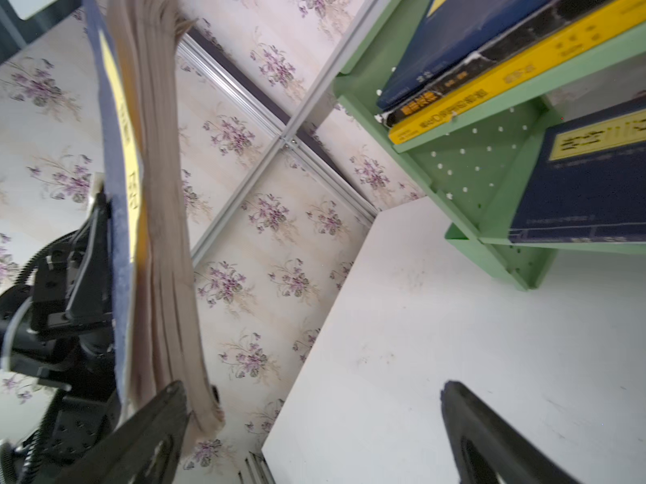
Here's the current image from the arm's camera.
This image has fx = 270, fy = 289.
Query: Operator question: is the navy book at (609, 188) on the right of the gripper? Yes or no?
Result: Yes
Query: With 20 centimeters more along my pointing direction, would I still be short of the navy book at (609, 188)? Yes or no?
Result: No
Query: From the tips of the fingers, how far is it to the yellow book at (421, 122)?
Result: 208 millimeters from the fingertips.
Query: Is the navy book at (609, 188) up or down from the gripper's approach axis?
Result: It's up in the gripper's frame.
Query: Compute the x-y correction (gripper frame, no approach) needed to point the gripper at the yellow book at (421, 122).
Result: Go 91 millimeters right and 68 millimeters up.
